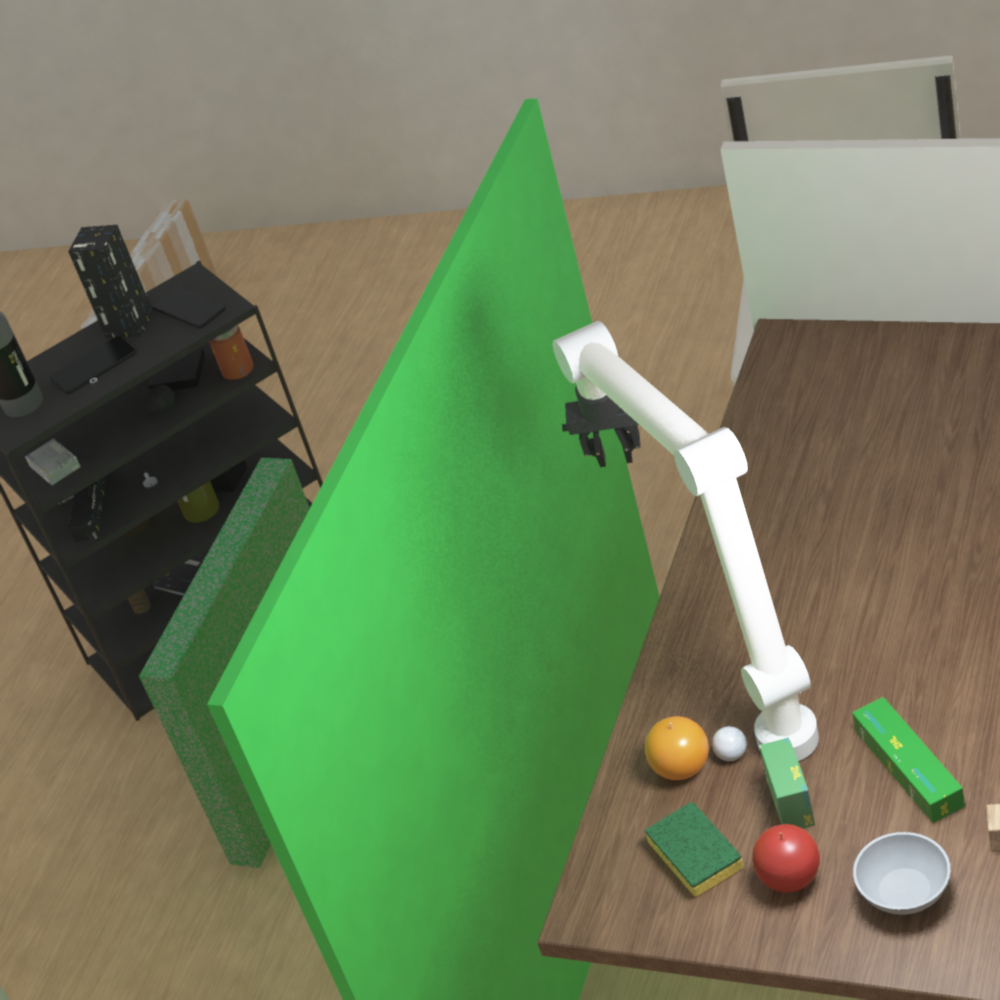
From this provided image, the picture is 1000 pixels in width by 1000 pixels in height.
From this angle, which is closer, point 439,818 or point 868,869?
point 868,869

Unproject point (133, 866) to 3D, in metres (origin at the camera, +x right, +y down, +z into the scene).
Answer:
(-0.683, 0.683, 4.052)

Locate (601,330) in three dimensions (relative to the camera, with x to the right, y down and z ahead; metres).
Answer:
(0.128, -0.213, 2.734)

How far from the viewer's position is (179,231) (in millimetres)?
5285

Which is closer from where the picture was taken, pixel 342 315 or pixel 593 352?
pixel 593 352

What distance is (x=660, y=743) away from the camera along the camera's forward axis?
267.9cm

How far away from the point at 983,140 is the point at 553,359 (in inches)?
28.67

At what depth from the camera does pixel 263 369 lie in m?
4.13

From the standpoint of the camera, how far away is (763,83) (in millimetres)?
3986

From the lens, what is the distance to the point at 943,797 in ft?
8.40

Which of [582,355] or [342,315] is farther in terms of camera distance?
[342,315]

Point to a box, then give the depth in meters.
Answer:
[908,760], 2.613 meters

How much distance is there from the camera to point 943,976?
7.947 ft

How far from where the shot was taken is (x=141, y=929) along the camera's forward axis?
3934 mm

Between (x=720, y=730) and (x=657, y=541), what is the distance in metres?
1.69

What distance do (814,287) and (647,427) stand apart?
0.81 m

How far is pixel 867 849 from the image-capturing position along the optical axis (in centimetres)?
252.9

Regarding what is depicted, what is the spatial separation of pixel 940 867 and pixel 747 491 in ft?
2.43

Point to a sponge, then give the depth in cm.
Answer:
[694,848], 260.1 cm
